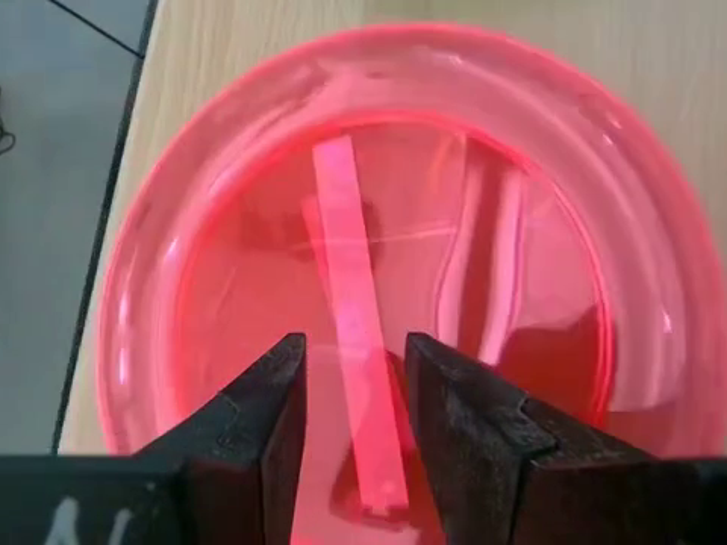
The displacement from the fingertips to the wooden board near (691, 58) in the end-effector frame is 7.1 cm right, 6.4 cm up and 1.8 cm forward.
